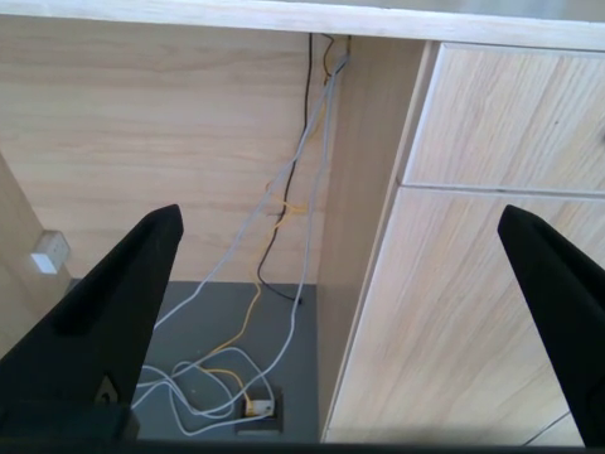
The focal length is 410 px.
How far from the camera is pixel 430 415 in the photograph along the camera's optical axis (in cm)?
77.0

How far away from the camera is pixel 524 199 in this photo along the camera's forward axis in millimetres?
359

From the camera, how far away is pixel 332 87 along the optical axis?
852mm

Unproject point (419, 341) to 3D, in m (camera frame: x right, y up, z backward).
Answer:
(0.155, -0.153, -0.550)

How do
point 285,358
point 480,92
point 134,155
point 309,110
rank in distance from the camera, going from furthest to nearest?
point 285,358, point 134,155, point 309,110, point 480,92

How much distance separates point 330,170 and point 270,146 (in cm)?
15.2

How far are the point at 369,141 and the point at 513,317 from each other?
275 mm

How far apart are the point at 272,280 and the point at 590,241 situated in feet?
3.386

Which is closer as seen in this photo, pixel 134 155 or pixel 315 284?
pixel 134 155

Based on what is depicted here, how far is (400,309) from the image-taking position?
497 millimetres

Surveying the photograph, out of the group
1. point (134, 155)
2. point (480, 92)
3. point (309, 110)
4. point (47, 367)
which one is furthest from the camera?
point (134, 155)

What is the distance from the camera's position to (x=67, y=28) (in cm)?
83.1

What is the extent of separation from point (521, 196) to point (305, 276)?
0.995 meters

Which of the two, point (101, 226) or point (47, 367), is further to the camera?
point (101, 226)

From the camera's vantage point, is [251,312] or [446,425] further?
[251,312]

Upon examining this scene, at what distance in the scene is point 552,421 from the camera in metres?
0.763

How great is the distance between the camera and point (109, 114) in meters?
0.957

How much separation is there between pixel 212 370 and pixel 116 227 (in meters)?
0.483

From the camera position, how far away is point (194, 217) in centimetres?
116.8

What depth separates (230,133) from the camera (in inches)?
38.40

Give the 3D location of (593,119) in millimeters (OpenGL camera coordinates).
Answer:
(209, 77, -300)

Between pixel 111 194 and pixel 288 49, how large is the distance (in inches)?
24.04

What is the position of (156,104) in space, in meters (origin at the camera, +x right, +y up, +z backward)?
(-0.313, 0.264, -0.933)
